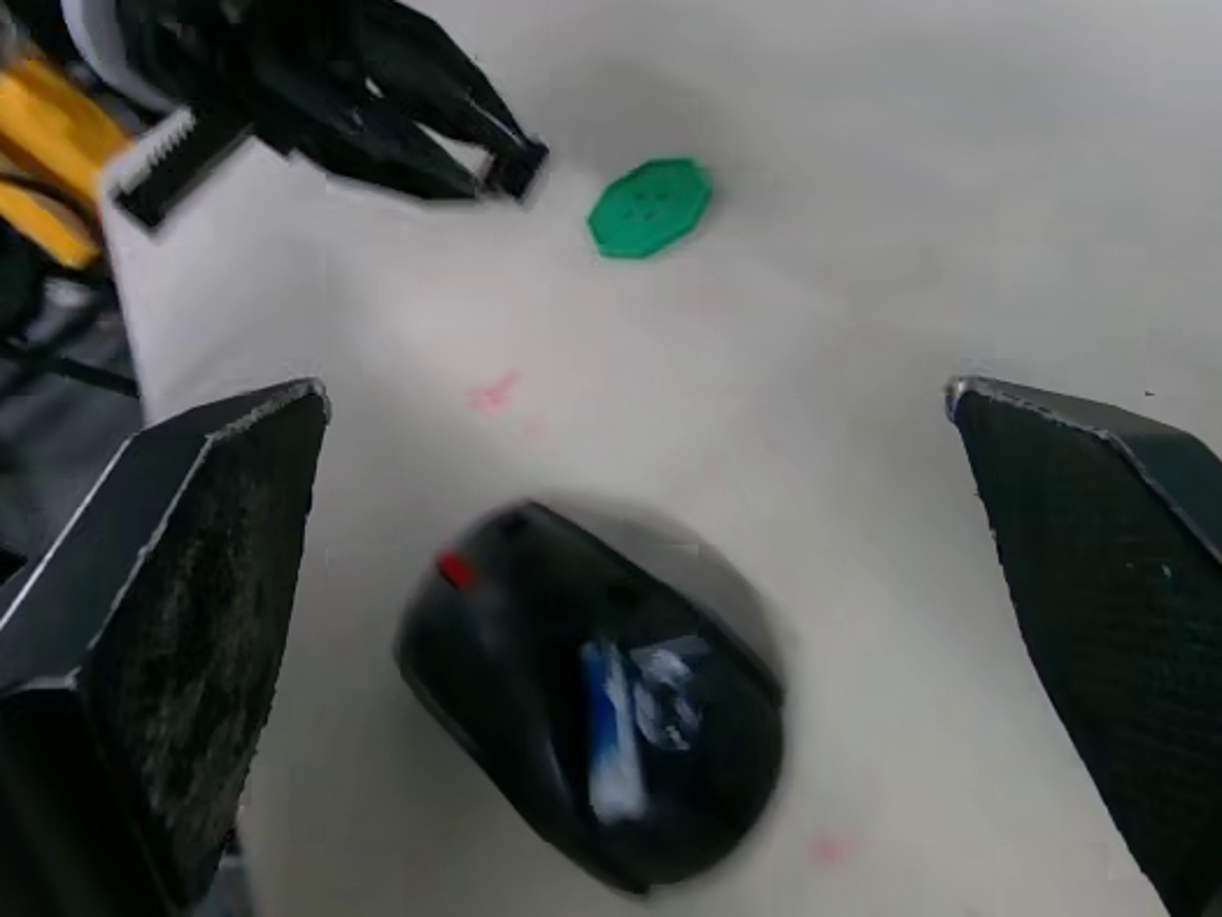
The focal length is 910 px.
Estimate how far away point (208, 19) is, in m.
0.207
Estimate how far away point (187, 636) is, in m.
0.066
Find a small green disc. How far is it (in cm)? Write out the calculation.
Pixel: (655, 205)
Endpoints: (596, 238), (707, 175)
Size in the image = √((707 - 596)² + (238 - 175)²) = 128 px
True size ≈ 4.4 cm
Distance from the camera = focal length × true size / size in the image = 910 × 4.4 / 128 = 31.3 cm
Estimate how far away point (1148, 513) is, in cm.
6.9
